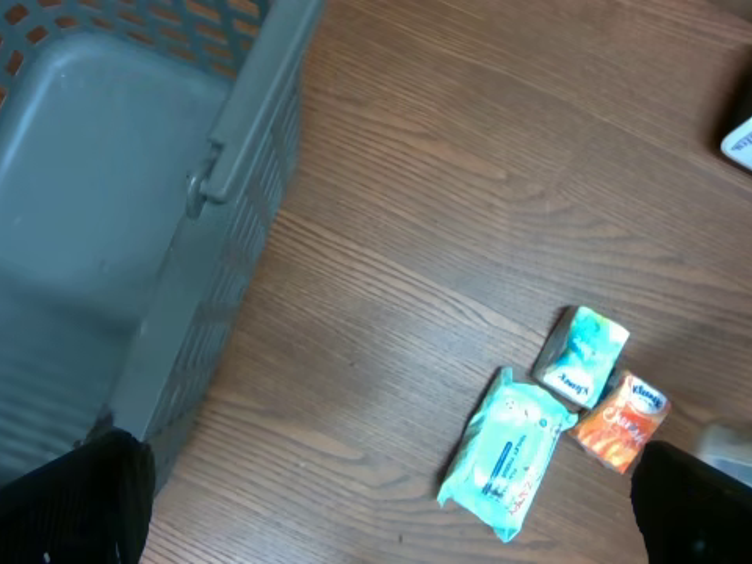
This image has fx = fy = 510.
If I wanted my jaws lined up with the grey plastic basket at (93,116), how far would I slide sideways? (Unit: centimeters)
left: 25.0
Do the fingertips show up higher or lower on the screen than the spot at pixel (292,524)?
higher
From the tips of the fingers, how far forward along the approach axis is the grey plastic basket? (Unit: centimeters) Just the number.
37.0
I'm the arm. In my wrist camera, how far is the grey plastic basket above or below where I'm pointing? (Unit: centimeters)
up: 1.2
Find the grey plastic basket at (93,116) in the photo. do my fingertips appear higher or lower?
lower
